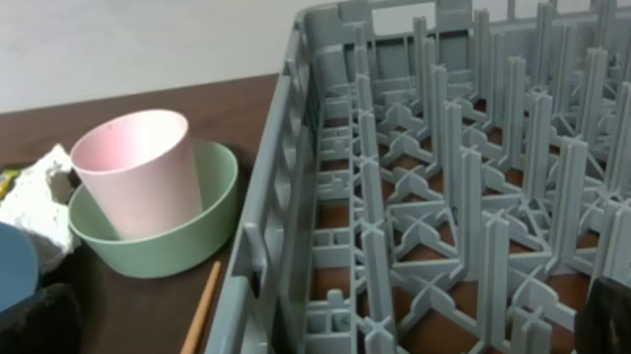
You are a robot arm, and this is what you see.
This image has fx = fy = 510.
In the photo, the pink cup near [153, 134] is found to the left of the gripper.
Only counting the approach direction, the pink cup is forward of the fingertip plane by 249 mm.
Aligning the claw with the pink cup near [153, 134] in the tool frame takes 117 mm left and 72 mm down.
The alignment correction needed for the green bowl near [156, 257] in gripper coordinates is 104 mm left and 127 mm down.
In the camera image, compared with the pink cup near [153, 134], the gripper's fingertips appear lower.
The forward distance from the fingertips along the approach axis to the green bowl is 186 mm.
